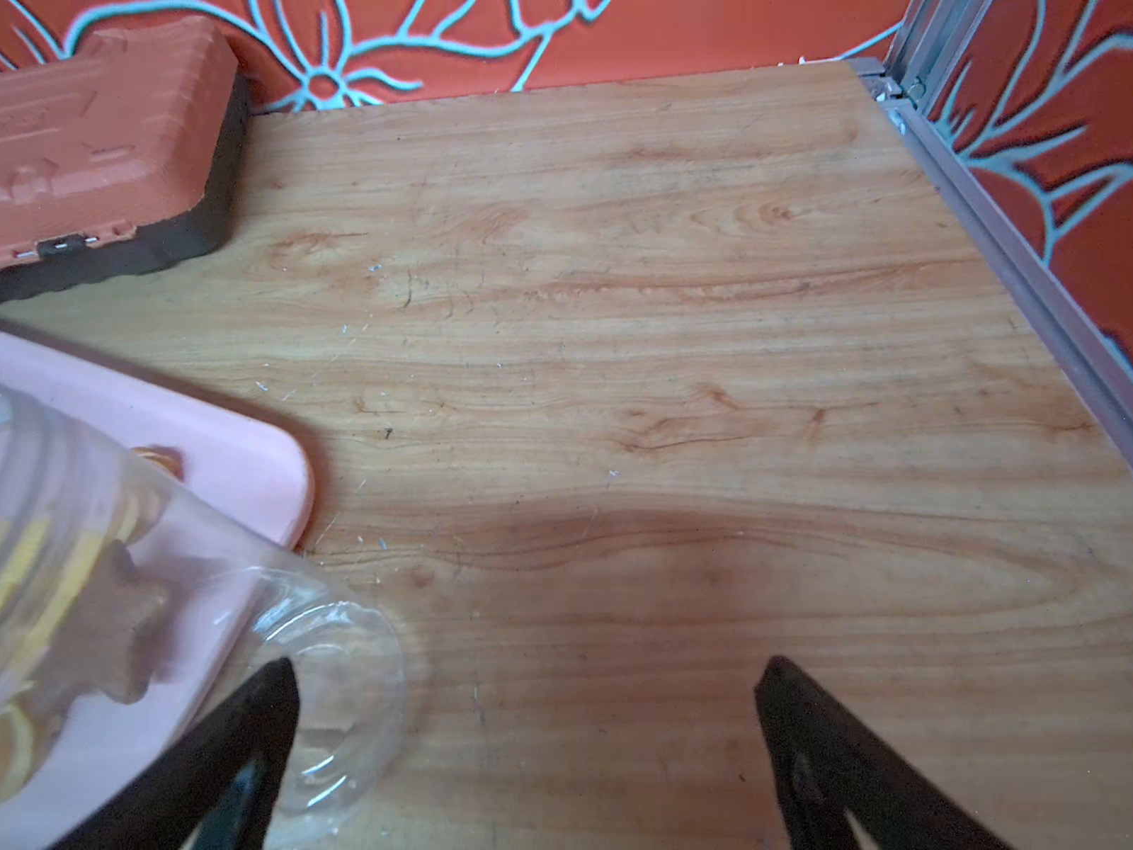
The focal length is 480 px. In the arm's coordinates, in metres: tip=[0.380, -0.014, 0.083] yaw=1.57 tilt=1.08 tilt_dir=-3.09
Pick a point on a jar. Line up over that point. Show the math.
Jar: pixel (157, 582)
Going straight down, the gripper lands at: (552, 718)
Offset right in the image ≈ -0.136 m
Offset up in the image ≈ 0.036 m
Image right, in the arm's axes = (cos(yaw), sin(yaw)) = (cos(1.57), sin(1.57)) = (0.001, 1.000)
Image up, in the arm's axes = (-sin(yaw), cos(yaw)) = (-1.000, 0.001)
Move = offset right × image right + offset up × image up = -0.136 × (0.001, 1.000) + 0.036 × (-1.000, 0.001) = (-0.036, -0.136) m
New position = tip + move = (0.380, -0.014) + (-0.036, -0.136) = (0.344, -0.150) m
Length of the move = √((-0.036)² + (-0.136)²) = 0.141 m
Lined up before the move (within 0.02 m)? 0.141 ≥ 0.02, so no
